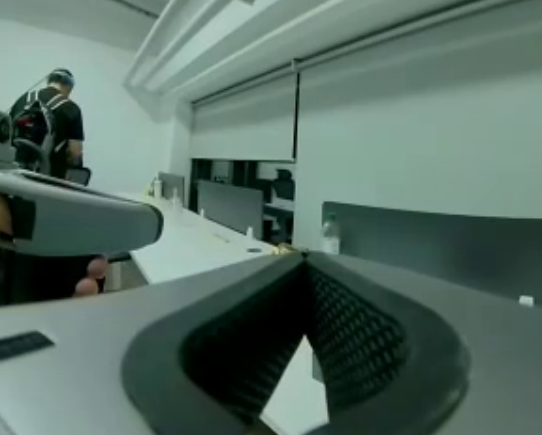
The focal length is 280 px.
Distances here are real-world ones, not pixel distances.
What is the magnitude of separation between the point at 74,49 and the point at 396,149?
12.009ft

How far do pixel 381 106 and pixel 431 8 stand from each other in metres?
0.492

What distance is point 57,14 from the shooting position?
2448mm

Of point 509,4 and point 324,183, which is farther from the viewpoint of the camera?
point 324,183

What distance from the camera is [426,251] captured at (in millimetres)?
792

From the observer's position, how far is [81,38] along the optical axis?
2.690m

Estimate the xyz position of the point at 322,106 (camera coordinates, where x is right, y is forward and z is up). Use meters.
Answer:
(0.277, 1.440, 0.595)

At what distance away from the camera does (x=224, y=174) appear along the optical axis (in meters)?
2.675

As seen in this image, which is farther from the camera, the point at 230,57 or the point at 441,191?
the point at 230,57

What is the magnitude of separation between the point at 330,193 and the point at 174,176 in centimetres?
161.0

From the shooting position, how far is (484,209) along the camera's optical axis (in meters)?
0.850

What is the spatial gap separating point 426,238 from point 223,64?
1898 millimetres

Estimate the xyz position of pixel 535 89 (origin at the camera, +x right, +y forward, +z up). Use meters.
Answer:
(0.866, 0.623, 0.351)

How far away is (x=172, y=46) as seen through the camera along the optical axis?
6.416ft

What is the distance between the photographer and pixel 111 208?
14.9cm

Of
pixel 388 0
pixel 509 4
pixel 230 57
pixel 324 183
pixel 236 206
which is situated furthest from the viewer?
pixel 230 57

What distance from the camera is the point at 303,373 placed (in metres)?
0.542

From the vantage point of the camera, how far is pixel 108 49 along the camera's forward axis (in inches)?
114.30

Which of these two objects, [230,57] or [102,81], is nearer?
[230,57]

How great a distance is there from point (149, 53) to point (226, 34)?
0.948m

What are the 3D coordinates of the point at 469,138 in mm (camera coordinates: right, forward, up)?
(716, 849, 244)

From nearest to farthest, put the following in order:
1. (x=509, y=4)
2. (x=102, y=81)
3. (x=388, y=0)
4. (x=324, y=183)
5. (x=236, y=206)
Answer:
(x=509, y=4) < (x=388, y=0) < (x=324, y=183) < (x=236, y=206) < (x=102, y=81)

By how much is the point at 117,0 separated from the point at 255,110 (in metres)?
2.790
